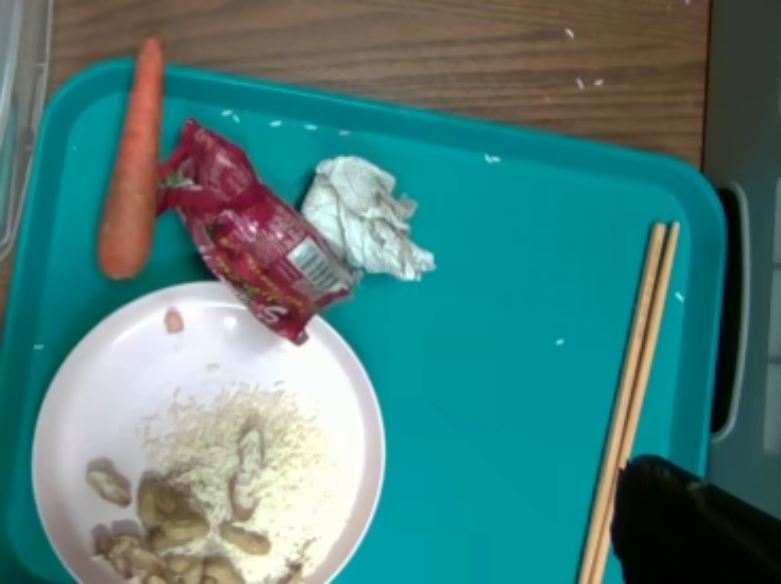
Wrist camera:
Prompt: Measure the gap from the fingertips to the red wrapper @ [267, 254]. Use centimeters.
Response: 27.9 centimeters

Prompt: Measure the gap from the fingertips to the white tissue @ [356, 214]. Use centimeters.
Response: 27.5 centimeters

Prompt: Measure the gap from the fingertips to the plate @ [140, 365]. Use centimeters.
Response: 29.3 centimeters

